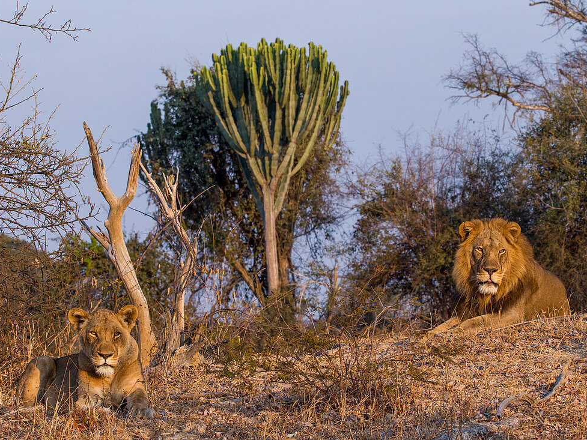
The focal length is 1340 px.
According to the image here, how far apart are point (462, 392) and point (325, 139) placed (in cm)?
2886

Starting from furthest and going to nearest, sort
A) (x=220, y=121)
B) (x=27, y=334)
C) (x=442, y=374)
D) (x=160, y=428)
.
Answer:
1. (x=220, y=121)
2. (x=27, y=334)
3. (x=442, y=374)
4. (x=160, y=428)

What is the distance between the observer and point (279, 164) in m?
37.3

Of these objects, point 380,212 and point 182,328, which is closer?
point 182,328

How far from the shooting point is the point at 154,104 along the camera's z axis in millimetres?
41157

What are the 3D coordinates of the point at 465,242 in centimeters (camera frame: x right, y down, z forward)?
(195, 26, 1512)

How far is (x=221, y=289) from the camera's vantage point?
16.2 meters

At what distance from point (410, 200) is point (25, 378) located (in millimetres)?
26748

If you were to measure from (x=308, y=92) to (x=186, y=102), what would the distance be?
21.4ft

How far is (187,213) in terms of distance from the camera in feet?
135

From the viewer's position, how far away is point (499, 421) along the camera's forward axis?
9062mm

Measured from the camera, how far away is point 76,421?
31.9 feet

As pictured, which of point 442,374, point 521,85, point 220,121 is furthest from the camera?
point 521,85

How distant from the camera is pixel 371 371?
10180 millimetres

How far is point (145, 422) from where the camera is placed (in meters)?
9.71

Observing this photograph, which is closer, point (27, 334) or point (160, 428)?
point (160, 428)

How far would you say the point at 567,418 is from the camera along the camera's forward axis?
898 cm

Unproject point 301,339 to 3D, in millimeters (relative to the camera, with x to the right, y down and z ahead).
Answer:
(68, 961, 10758)

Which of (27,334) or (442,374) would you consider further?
(27,334)

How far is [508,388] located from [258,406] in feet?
6.41

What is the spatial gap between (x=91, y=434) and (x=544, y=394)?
10.9ft

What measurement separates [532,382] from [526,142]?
25033 mm

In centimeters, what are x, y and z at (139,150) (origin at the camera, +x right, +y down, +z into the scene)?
(-165, -75, 1434)
